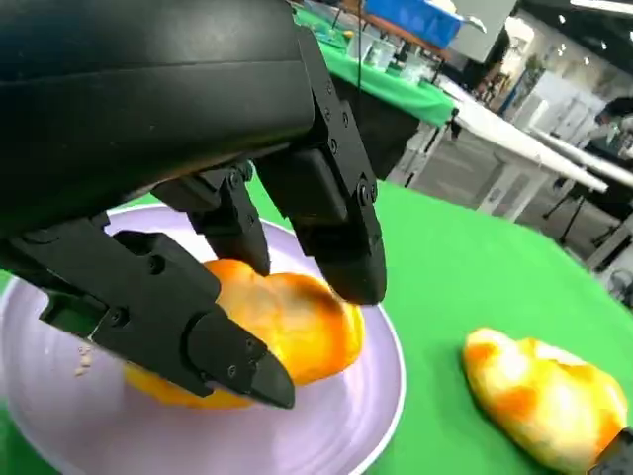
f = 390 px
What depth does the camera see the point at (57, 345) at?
I'd say 17.1 centimeters.
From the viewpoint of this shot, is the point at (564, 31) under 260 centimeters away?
No
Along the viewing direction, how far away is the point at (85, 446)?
I'd say 14.4 centimeters.
